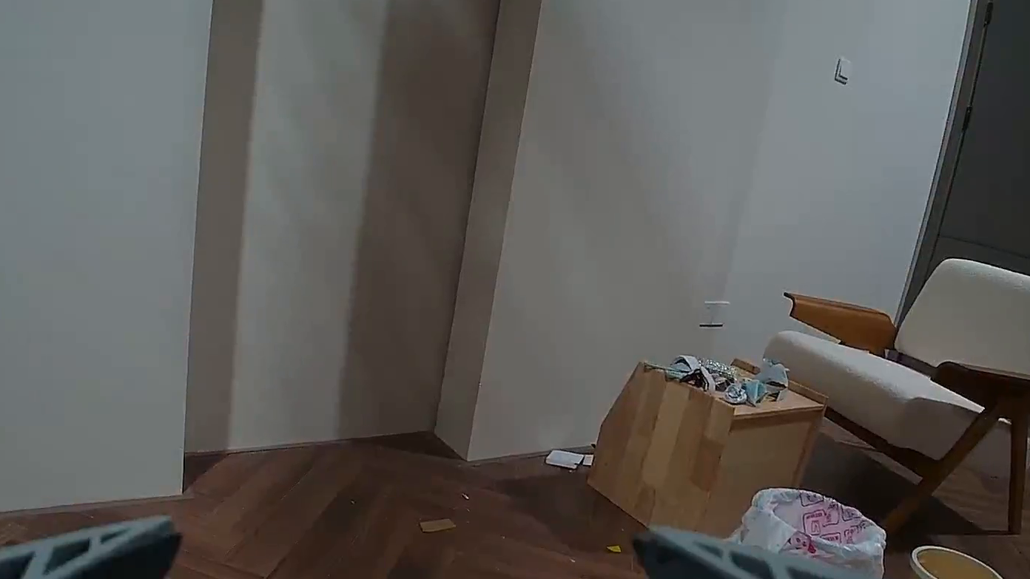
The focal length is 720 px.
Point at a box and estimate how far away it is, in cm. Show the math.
Location: (686, 461)
Endpoints: (599, 432), (804, 468)
Size in the image = √((804 - 599)² + (468 - 432)²) = 208 px
True size ≈ 52.5 cm
Depth = focal length · true size / size in the image = 720 · 52.5 / 208 = 181.7 cm
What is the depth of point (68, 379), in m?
1.464
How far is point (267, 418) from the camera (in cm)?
192.1
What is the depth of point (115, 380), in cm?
151.1
